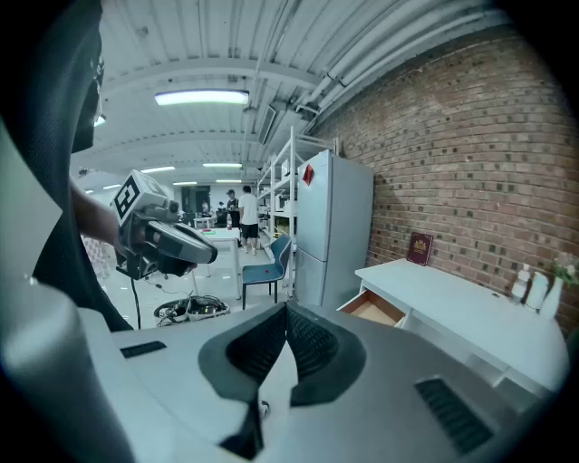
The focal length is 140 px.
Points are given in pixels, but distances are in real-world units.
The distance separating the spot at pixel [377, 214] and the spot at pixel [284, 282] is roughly 1.3 m.
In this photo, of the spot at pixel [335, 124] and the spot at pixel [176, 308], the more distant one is the spot at pixel [335, 124].
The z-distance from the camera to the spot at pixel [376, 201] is 1.2 m.
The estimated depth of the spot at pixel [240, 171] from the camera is 4.8 m.
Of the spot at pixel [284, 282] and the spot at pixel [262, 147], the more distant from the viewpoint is the spot at pixel [262, 147].
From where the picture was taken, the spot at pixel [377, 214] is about 1.2 m away.
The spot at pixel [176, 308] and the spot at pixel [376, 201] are 2.2 m apart.
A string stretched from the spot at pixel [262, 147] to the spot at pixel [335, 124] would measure 2.6 m.
